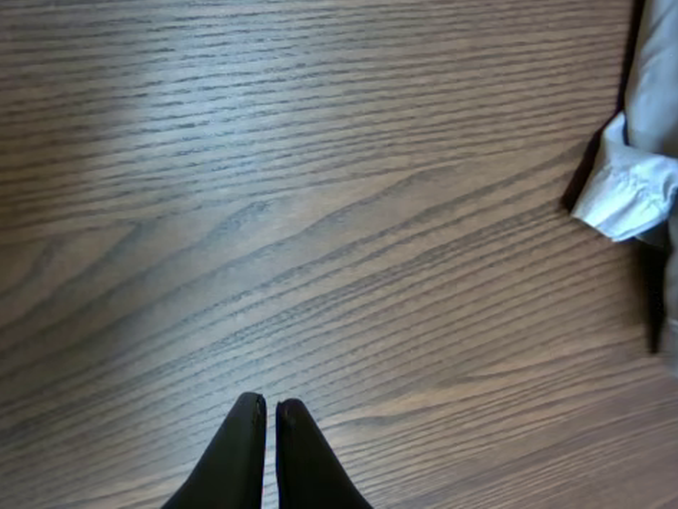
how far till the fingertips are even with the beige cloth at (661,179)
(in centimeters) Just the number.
16.2
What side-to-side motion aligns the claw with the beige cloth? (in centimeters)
right: 20.2
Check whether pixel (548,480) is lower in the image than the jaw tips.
yes
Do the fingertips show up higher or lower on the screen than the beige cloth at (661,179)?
lower
